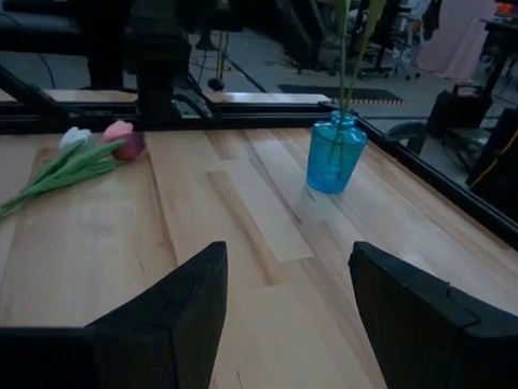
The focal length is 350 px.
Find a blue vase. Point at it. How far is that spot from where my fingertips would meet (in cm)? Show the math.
Where the fingertips would meet: at (294, 256), depth ≈ 10.9 cm
Blue vase: at (337, 141), depth ≈ 42.3 cm
Forward = object depth − fingertip depth = 42.3 − 10.9 = 31.4 cm
Right of the fingertips ≈ 8.2 cm
Down from the fingertips ≈ -8.6 cm
Straight-line distance = √(forward² + right² + down²) = √(31.4² + 8.2² + (-8.6)²) = 33.6 cm
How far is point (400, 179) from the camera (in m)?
0.523
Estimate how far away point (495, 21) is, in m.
2.639
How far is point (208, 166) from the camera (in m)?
0.472
